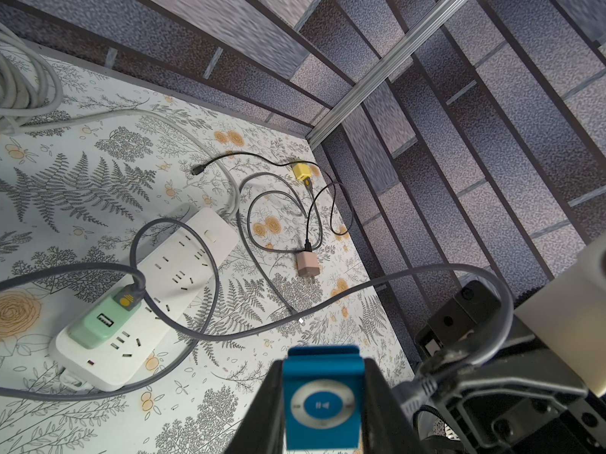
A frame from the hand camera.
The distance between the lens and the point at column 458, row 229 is 61.5 cm.
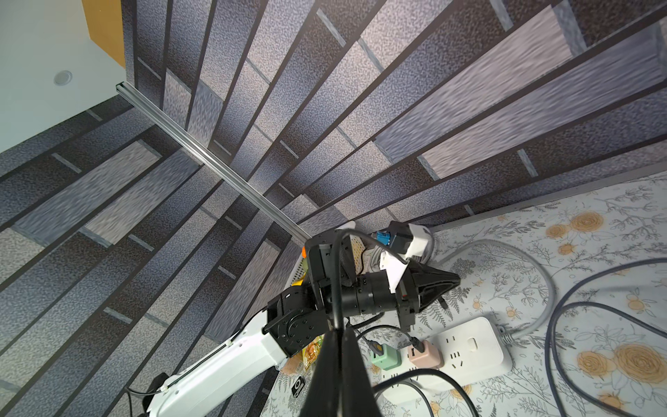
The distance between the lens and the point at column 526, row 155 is 46.2 cm.
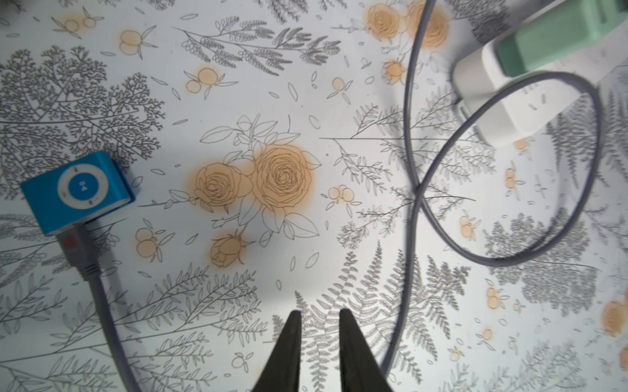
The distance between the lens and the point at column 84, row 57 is 13.0 cm.
